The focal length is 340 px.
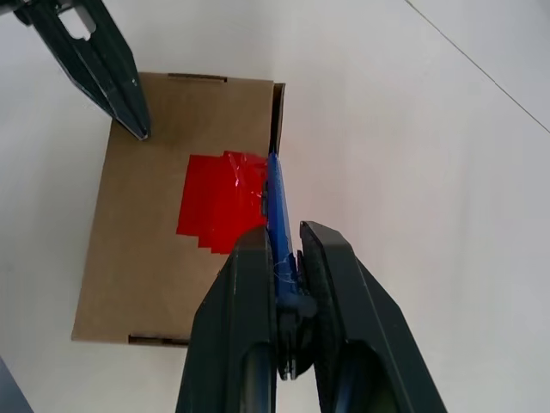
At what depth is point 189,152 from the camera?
0.568ft

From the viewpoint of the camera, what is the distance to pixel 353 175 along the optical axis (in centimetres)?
23.8

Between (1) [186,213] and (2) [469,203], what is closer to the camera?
(1) [186,213]

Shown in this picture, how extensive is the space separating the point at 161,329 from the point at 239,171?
82 millimetres

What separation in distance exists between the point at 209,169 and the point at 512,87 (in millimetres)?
251

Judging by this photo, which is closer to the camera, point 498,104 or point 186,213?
point 186,213

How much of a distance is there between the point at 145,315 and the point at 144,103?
10.0 centimetres

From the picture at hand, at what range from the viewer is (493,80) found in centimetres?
26.5

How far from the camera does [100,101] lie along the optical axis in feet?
0.513

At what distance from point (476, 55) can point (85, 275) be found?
1.034 feet

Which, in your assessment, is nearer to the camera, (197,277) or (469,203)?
(197,277)

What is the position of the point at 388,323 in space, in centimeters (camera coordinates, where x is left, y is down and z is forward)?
(-2.1, 2.1, 6.0)

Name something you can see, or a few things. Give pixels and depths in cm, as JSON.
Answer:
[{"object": "tape", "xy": [219, 201], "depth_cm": 16.7}]

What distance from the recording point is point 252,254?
0.236 ft

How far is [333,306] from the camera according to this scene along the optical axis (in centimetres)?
6.1

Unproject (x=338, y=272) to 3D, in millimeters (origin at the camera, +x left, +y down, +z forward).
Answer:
(-14, 13, 68)

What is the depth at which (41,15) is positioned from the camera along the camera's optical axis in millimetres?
143

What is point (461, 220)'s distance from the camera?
23.2 centimetres
